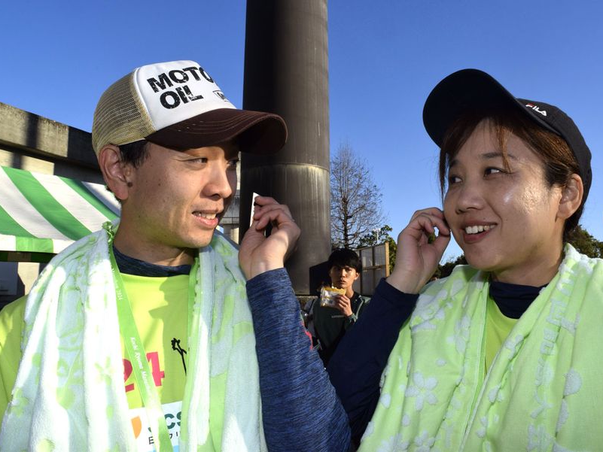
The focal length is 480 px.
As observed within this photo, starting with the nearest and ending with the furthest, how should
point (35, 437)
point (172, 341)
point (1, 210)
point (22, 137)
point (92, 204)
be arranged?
1. point (35, 437)
2. point (172, 341)
3. point (1, 210)
4. point (92, 204)
5. point (22, 137)

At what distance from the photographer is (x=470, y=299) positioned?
1769 mm

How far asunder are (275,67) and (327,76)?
83cm

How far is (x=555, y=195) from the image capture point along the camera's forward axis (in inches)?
63.0

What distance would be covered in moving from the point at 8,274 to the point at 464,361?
8870 millimetres

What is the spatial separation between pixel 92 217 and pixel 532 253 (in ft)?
17.9

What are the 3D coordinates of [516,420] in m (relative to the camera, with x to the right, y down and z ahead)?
(0.64, 0.58, 1.39)

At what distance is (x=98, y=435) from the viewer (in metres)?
1.32

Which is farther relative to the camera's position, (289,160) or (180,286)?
(289,160)

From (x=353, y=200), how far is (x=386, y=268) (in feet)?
48.4

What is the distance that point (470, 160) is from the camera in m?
1.65

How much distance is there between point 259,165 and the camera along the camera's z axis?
6.47 metres

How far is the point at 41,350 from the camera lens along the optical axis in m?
1.45

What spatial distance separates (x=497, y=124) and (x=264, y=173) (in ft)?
16.3

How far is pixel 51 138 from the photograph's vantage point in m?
8.52

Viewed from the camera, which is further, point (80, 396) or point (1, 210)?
point (1, 210)

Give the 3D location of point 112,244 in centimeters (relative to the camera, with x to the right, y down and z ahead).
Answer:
(-71, 7, 179)

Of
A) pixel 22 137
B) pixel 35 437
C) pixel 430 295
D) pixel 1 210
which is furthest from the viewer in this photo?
pixel 22 137

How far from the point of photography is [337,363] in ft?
5.37

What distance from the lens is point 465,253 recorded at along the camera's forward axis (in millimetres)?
1658

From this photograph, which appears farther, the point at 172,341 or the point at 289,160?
the point at 289,160

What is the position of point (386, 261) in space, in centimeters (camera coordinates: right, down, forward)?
(154, 64, 858)

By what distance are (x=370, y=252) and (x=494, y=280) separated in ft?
25.4
